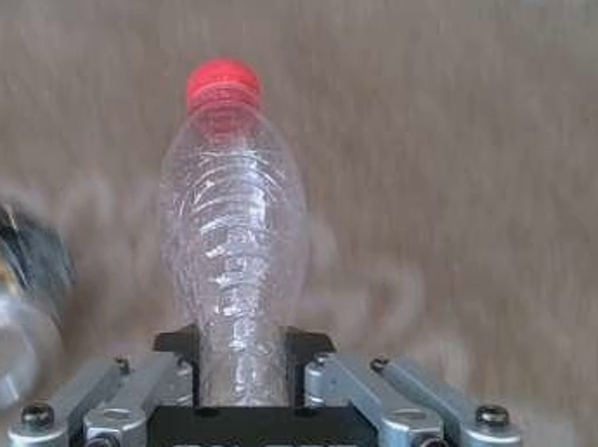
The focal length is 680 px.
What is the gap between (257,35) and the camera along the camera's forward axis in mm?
527

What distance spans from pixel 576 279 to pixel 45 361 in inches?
10.86

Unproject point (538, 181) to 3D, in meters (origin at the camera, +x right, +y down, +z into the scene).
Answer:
(0.145, -0.027, 0.439)

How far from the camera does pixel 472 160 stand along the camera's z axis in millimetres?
446

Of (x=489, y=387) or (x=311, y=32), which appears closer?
(x=489, y=387)

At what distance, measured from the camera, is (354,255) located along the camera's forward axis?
1.242 feet

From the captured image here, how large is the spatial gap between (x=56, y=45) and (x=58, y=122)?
9.5 cm

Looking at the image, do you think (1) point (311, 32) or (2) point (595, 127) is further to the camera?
(1) point (311, 32)

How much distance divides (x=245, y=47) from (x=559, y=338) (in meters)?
0.30

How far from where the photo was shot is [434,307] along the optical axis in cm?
36.0

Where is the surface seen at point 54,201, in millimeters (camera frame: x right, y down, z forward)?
(-143, -12, 383)

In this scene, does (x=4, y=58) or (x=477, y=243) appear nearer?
(x=477, y=243)

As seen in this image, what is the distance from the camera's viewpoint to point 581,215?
42.1 centimetres

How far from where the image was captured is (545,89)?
0.51 m

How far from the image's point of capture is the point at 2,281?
286 mm

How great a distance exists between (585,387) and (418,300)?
0.273ft

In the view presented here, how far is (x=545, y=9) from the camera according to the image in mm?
597

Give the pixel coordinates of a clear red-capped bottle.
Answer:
[229,236]
